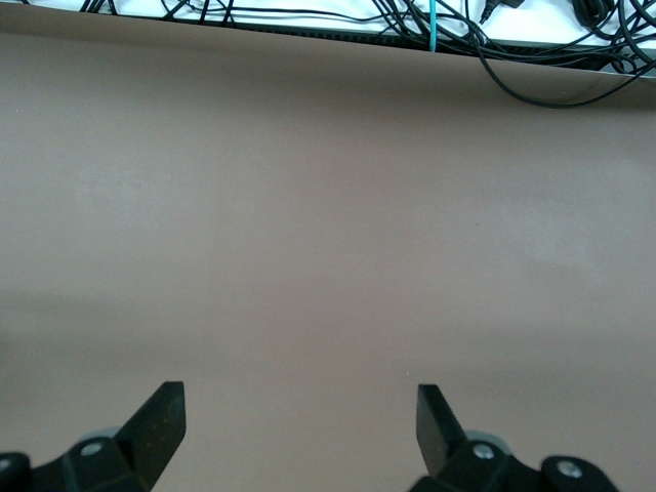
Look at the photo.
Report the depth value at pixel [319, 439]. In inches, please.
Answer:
22.5 in
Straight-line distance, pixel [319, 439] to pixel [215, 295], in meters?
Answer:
0.256 m
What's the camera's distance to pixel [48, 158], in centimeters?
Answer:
56.6 cm
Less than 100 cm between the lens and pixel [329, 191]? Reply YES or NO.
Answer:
YES
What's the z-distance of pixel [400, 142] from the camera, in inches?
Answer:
22.7 in
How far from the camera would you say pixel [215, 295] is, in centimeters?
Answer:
57.1 cm
